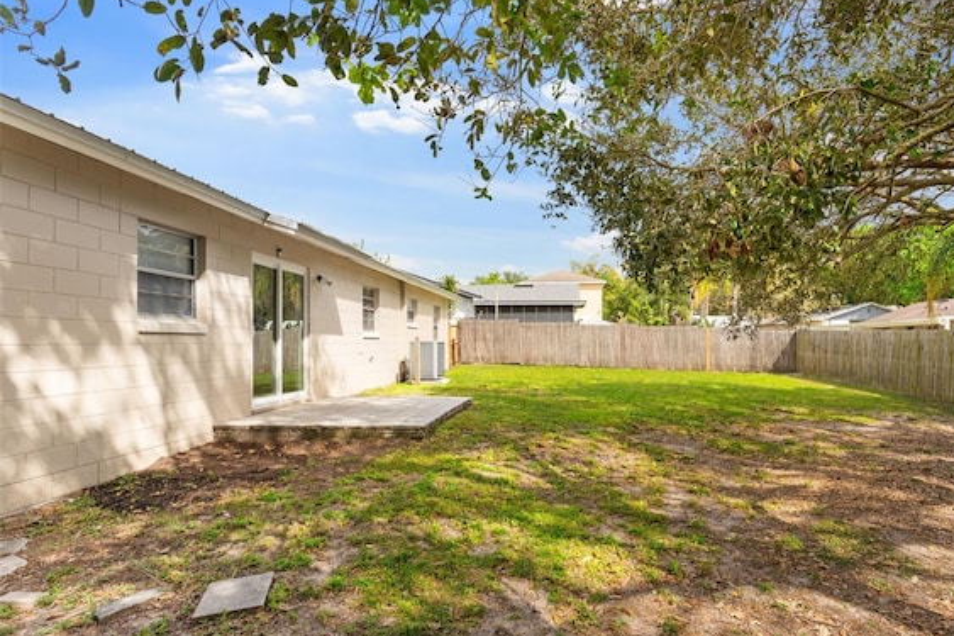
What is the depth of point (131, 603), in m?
2.857
